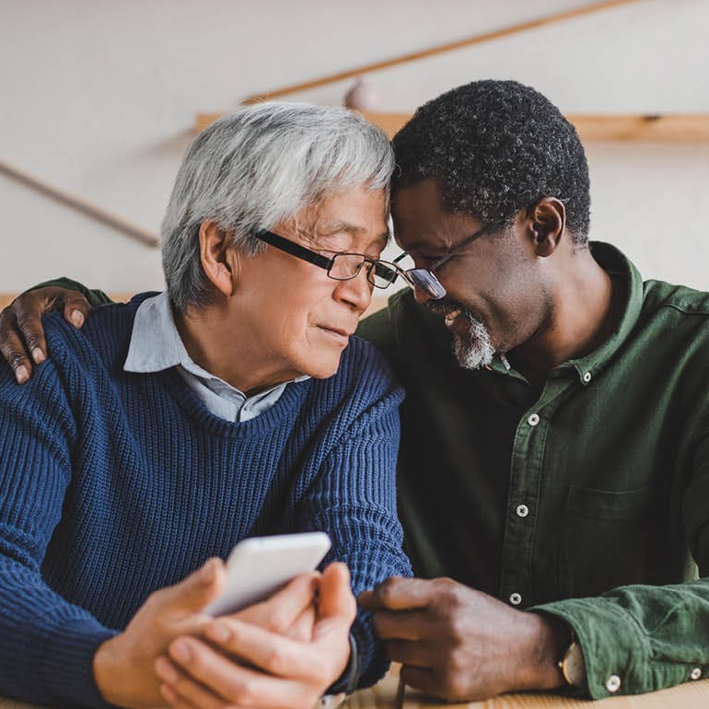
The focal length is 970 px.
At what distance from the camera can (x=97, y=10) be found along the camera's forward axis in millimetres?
3195

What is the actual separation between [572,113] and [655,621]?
2280mm

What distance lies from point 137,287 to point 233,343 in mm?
1990

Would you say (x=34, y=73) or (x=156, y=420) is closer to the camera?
(x=156, y=420)

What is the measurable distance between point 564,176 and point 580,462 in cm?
45

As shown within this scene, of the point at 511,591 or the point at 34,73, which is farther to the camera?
the point at 34,73

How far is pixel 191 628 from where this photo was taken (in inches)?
32.1

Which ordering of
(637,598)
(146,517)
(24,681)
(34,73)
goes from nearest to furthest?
(24,681)
(637,598)
(146,517)
(34,73)

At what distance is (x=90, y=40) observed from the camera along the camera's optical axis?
3.21 m

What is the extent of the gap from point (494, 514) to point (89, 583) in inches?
24.9

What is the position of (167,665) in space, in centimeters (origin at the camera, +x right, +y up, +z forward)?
(-16, -26, 82)

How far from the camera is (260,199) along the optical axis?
4.33 feet

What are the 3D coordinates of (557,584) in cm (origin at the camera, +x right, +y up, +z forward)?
(31, -36, 152)

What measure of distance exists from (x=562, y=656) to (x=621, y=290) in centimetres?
78

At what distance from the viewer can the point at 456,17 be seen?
123 inches

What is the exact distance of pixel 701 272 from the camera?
3136 mm

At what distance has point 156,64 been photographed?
10.5ft

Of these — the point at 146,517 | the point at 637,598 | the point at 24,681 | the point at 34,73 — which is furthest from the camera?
the point at 34,73

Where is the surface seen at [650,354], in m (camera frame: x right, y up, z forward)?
(0.46, 0.00, 1.50)

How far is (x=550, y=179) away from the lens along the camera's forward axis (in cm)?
150

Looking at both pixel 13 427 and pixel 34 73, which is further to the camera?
pixel 34 73

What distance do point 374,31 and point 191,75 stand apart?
621 millimetres

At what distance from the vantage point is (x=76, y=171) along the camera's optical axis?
10.7 ft
